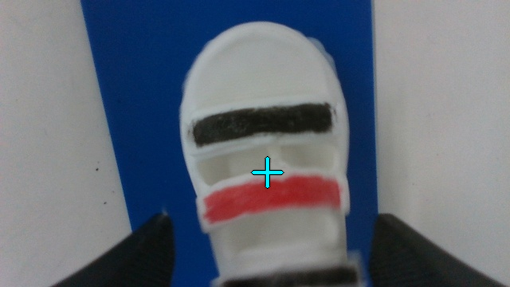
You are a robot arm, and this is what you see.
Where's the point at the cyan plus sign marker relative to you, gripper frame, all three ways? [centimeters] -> Left 0.3 centimeters, up 3.3 centimeters and back 1.8 centimeters.
